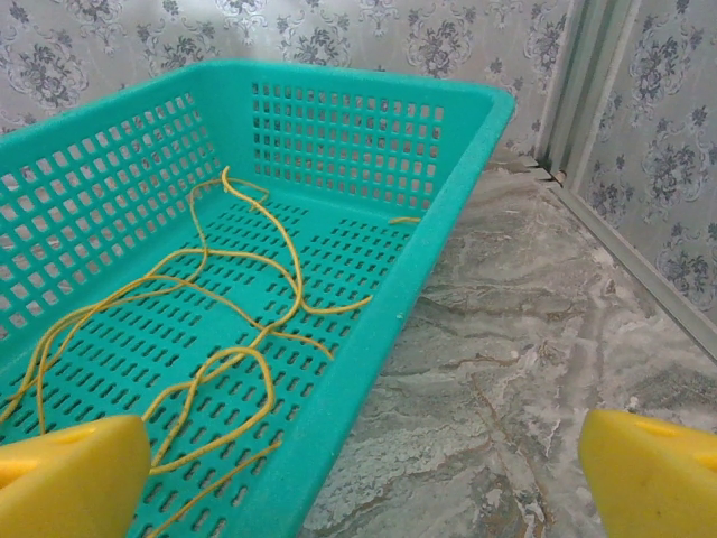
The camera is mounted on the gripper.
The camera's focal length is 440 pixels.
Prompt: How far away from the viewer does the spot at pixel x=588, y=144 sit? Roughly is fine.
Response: Approx. 448 millimetres.

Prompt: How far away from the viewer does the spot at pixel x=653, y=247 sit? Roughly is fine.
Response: Approx. 381 millimetres.

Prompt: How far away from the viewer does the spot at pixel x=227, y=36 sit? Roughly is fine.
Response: Approx. 374 millimetres.

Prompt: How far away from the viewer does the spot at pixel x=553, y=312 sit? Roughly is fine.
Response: Approx. 280 millimetres.

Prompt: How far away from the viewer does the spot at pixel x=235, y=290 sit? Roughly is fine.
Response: Approx. 292 millimetres.

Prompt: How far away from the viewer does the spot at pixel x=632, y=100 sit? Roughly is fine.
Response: Approx. 387 millimetres.

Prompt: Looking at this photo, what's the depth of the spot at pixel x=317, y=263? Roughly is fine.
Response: Approx. 311 millimetres.

